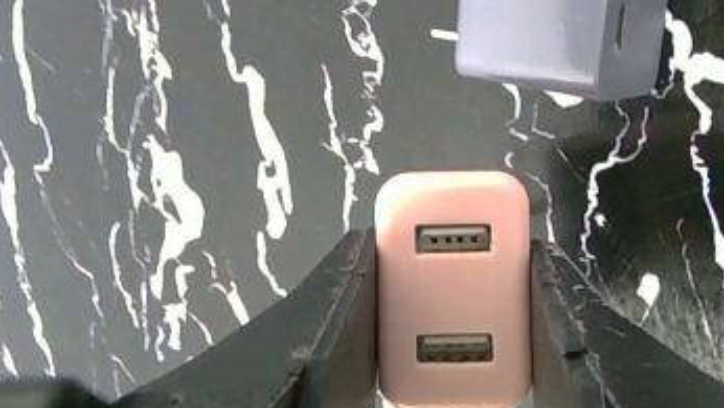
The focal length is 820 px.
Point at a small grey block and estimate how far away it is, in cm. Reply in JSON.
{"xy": [557, 19], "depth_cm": 15.3}
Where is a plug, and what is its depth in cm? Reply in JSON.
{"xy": [450, 229], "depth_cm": 13.4}
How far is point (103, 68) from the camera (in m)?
0.296
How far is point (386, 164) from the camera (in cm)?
22.1
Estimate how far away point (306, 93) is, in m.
0.236
